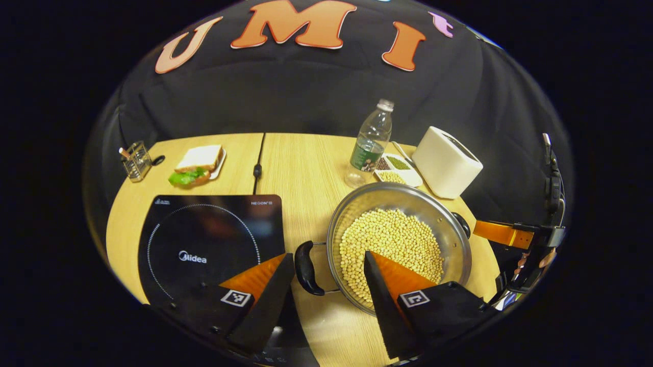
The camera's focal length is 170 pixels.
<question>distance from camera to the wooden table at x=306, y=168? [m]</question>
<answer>0.399 metres</answer>
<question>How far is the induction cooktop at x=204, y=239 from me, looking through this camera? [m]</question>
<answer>0.166 metres</answer>
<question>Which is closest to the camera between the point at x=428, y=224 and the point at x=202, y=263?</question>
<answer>The point at x=202, y=263</answer>
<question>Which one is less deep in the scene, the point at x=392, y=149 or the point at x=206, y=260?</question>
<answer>The point at x=206, y=260</answer>
